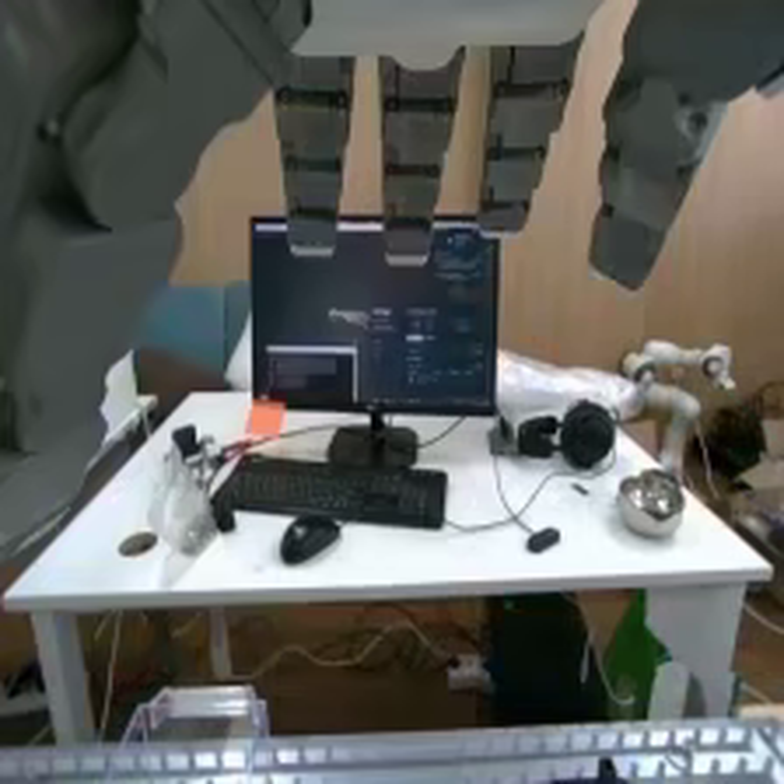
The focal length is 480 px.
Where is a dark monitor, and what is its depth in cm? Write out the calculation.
Pixel: (348, 330)
Endpoints: (253, 323), (495, 323)
Span in the image = 495 - 253 = 242 px
True span ≈ 53.3 cm
Depth = focal length · true span / span in the image = 480 · 53.3 / 242 = 105.7 cm
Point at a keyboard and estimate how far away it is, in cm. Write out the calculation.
Pixel: (386, 495)
Endpoints: (230, 483), (443, 500)
Span in the image = √((443 - 230)² + (500 - 483)²) = 214 px
True span ≈ 42.4 cm
Depth = focal length · true span / span in the image = 480 · 42.4 / 214 = 95.1 cm
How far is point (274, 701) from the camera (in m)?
1.488
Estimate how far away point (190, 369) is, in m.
2.193
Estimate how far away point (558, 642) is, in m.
1.012
